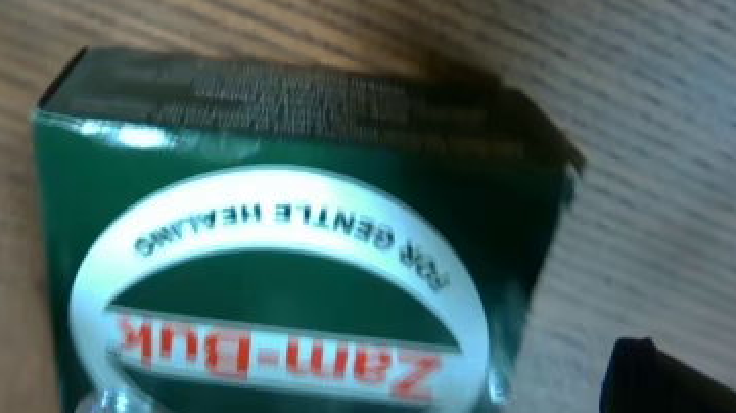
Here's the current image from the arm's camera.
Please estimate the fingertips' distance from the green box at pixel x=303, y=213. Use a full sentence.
The Euclidean distance from the gripper fingertips to the green box at pixel x=303, y=213 is 0.029 meters.
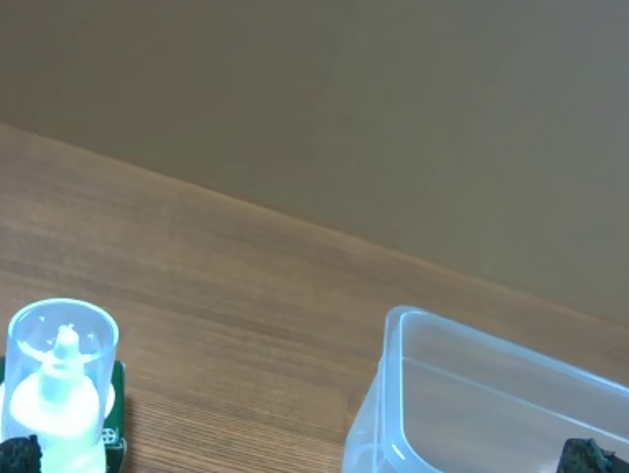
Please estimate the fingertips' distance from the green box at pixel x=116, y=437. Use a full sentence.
The Euclidean distance from the gripper fingertips to the green box at pixel x=116, y=437 is 0.196 meters.
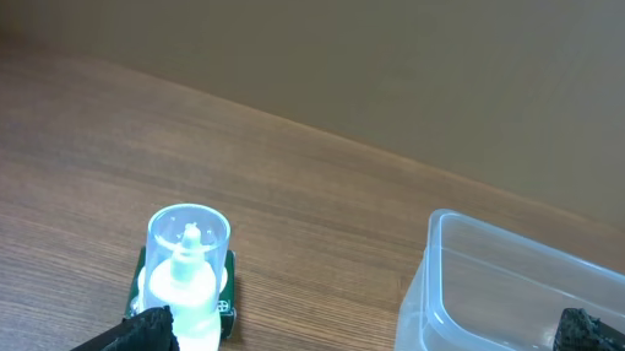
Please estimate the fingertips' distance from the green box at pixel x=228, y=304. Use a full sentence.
The Euclidean distance from the gripper fingertips to the green box at pixel x=228, y=304 is 0.196 meters.
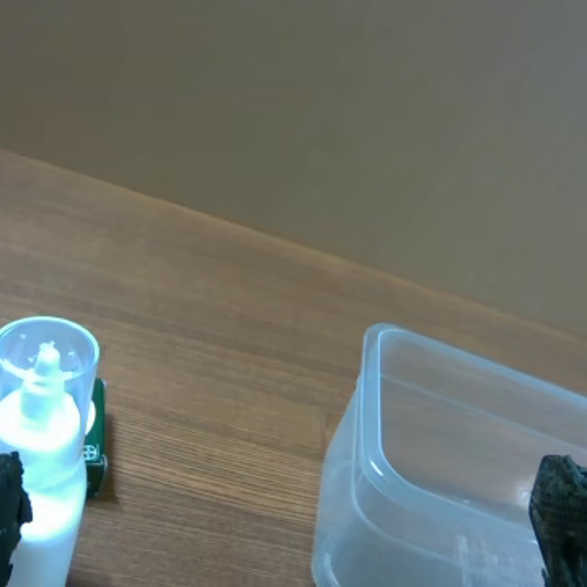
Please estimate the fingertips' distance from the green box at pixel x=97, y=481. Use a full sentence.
The Euclidean distance from the gripper fingertips to the green box at pixel x=97, y=481 is 0.203 meters.
